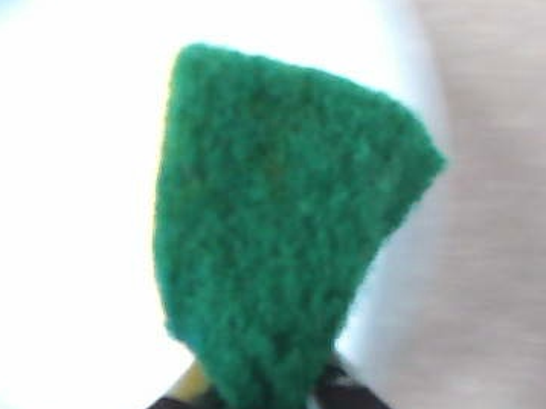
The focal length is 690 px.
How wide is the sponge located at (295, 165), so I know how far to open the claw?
0.033 m.
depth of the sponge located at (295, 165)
0.102 m.
